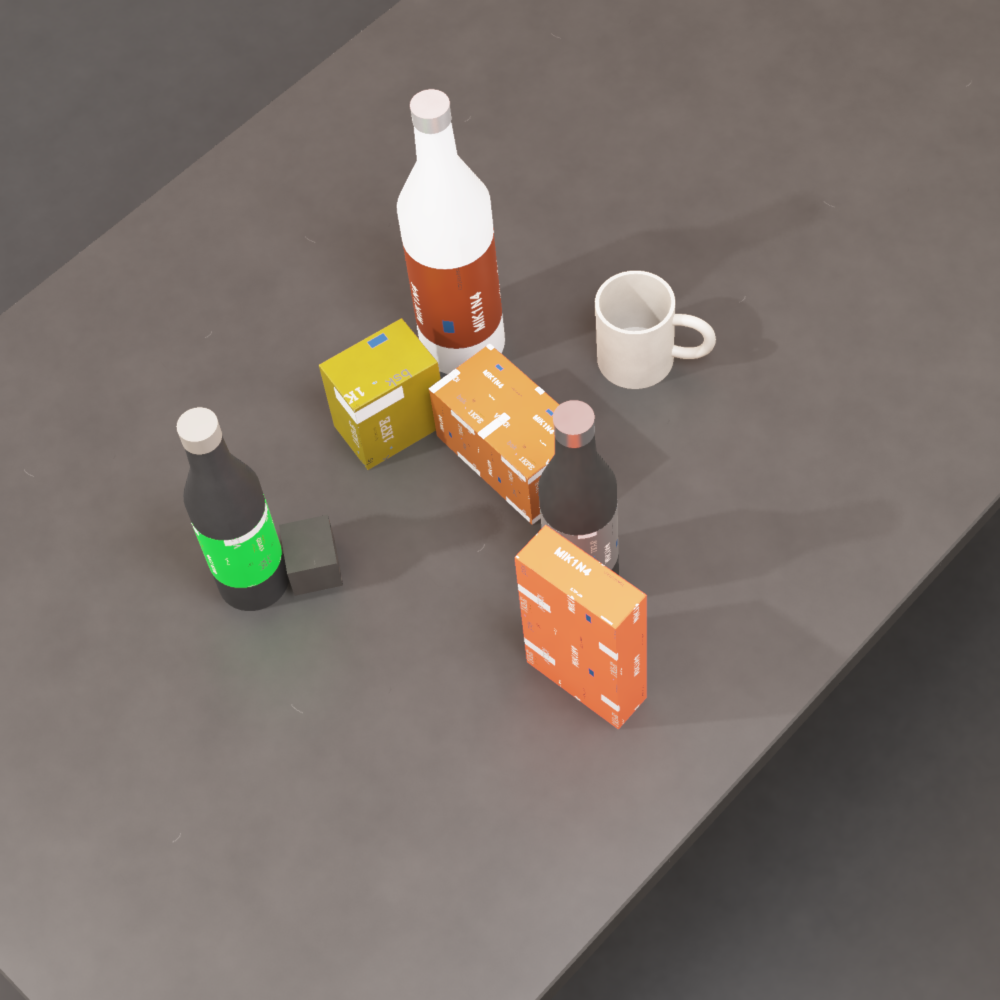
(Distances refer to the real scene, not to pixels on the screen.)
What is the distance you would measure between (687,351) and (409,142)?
378mm

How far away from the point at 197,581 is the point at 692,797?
1.477ft

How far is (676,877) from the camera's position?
204.8 centimetres

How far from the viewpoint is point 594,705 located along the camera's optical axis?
57.27 inches

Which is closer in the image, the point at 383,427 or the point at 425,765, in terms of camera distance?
the point at 425,765

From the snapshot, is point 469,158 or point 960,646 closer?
point 469,158

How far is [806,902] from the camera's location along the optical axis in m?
2.024

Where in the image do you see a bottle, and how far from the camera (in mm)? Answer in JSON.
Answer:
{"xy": [580, 487], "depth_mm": 1379}

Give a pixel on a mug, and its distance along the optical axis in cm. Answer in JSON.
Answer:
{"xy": [641, 312], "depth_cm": 163.7}

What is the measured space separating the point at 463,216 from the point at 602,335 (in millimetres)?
179

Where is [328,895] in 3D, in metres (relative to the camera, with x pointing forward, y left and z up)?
(1.400, 0.129, -0.298)

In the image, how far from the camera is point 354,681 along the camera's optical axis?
4.900 feet

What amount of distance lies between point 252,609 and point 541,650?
25.2 cm

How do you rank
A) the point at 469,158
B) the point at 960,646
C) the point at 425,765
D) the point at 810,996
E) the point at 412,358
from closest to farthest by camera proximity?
the point at 425,765 < the point at 412,358 < the point at 469,158 < the point at 810,996 < the point at 960,646

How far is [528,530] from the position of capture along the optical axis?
5.109 ft

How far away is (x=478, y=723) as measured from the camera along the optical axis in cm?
146.7

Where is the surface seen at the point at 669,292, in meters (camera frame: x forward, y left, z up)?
(1.579, -0.144, 0.176)

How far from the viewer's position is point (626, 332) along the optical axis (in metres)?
1.560

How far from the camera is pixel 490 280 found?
156.1 centimetres
